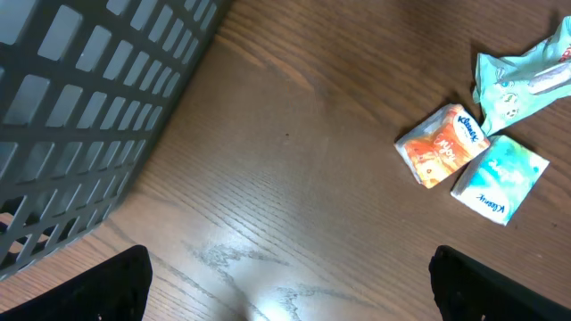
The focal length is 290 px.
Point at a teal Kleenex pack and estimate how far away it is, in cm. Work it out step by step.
Location: (498, 178)
Endpoints: (476, 211), (521, 146)
Span in pixels = sqrt((521 - 476)^2 + (211 - 146)^2) = 79 px
Physical span: about 7.4 cm
Distance from the camera = focal length * physical span / span in pixels = 290 * 7.4 / 79 = 27.2 cm
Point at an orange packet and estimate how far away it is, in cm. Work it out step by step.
Location: (447, 141)
Endpoints: (409, 167), (475, 120)
Span in pixels = sqrt((475 - 409)^2 + (167 - 120)^2) = 81 px
Physical span: about 7.5 cm
Distance from the camera = focal length * physical span / span in pixels = 290 * 7.5 / 81 = 26.9 cm
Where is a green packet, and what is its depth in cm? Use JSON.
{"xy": [522, 83], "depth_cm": 26.2}
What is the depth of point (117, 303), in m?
0.080
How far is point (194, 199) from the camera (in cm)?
32.3
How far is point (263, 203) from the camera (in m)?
0.318
